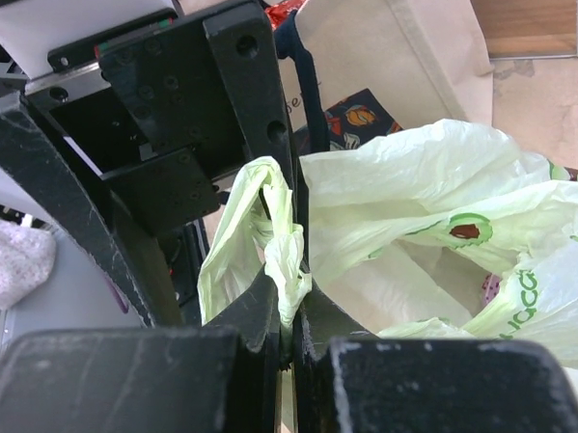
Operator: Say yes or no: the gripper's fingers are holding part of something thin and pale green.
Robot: Yes, they are.
Operator: which is deeper the beige tote near 399,49 or point 268,118
Tell me briefly.
Robot: The beige tote near 399,49 sits farther back.
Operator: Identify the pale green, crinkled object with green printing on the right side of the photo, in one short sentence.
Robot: It is a thin plastic bag.
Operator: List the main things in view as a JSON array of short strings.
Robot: ["black robot gripper", "pale green plastic bag", "beige bag with a dark handle", "black metal brackets", "fluffy white item"]
